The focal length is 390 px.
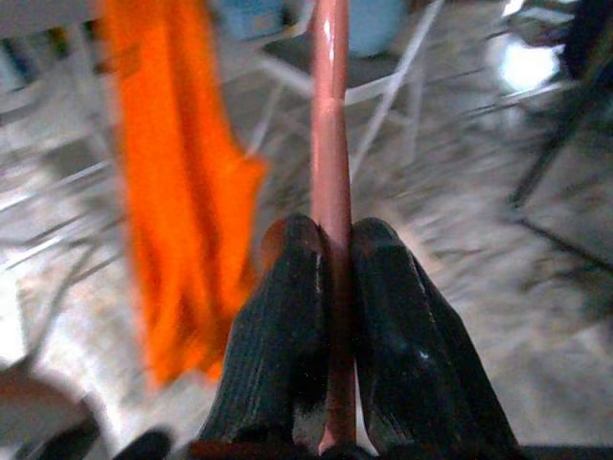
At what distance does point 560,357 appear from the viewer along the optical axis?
0.883 metres

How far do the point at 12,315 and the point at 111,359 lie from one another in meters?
0.280

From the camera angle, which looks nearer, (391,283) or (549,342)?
(391,283)

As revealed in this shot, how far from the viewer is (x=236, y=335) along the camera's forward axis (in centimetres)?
6.4

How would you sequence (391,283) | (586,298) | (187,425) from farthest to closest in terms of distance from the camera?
(586,298), (187,425), (391,283)

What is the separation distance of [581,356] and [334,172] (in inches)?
41.37

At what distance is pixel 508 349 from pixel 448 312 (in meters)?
0.970

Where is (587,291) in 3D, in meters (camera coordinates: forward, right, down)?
(0.999, 0.721, 0.169)

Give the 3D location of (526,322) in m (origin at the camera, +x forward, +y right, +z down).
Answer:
(0.937, 0.527, 0.233)

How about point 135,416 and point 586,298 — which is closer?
point 135,416

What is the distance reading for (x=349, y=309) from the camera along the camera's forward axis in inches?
3.22

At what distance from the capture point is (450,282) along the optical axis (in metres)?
1.011

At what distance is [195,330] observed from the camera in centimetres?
45.6

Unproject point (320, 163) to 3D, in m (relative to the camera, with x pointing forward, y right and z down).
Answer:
(0.099, 0.003, -0.016)

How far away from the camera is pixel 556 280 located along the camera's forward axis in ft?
3.353

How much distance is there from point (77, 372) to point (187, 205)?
0.689 m

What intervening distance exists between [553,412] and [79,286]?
112.9 centimetres

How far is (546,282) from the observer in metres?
1.019

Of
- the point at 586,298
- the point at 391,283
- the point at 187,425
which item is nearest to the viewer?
the point at 391,283

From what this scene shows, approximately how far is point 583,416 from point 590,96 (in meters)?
0.741

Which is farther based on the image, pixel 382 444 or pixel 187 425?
pixel 187 425

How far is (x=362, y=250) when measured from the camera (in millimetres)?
81

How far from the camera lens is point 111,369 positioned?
84.2cm
